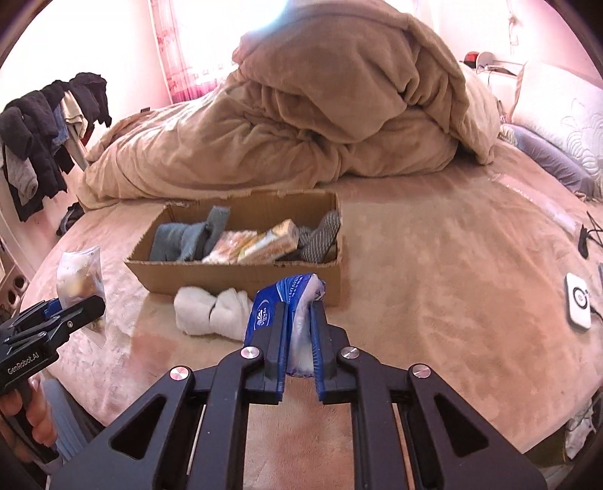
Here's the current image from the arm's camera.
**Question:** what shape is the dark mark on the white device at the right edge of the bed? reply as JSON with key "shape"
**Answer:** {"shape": "circle"}

**Question:** For this image, determine the depth of the heaped tan duvet at <302, 124>.
**Answer:** Around 14.5in

**Question:** Please estimate how far the surface at <147, 255> lies from the heaped tan duvet at <302, 124>.
**Answer:** Around 12.8in

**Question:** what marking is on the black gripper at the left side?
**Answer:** white lettering

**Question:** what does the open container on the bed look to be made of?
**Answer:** cardboard

**Question:** Estimate the true distance between the patterned sock at <320, 233> and the box at <241, 275>.
**Answer:** Around 3.4in

